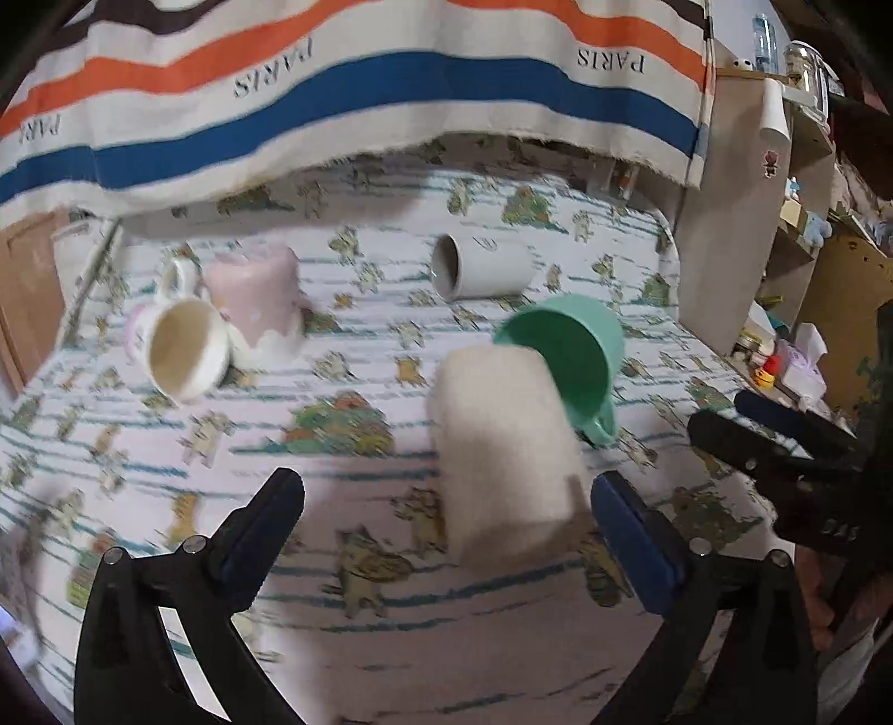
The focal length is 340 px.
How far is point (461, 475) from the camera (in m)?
0.14
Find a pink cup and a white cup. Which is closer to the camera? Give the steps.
Pink cup: pixel (257, 301), depth ≈ 23.3 cm
White cup: pixel (480, 268), depth ≈ 37.6 cm
Comparison: 23.3 < 37.6
Closer: pink cup
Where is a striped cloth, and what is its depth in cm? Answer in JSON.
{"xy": [358, 95], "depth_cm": 24.5}
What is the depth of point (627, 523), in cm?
7.8
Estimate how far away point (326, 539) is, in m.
0.16
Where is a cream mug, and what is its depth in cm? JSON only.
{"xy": [179, 346], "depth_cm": 22.3}
